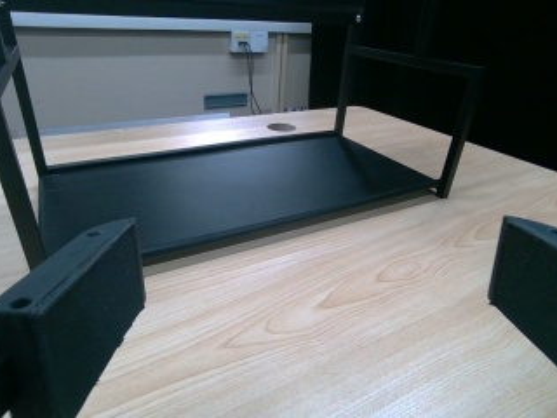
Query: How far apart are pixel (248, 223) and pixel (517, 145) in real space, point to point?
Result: 119.6 centimeters
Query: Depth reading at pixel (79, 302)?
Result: 6.8 centimeters
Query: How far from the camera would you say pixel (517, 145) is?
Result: 119.8 centimeters
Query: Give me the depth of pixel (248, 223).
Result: 32.1 centimeters
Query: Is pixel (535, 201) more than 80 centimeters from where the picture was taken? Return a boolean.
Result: false
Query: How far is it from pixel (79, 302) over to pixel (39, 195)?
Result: 34.4 centimeters
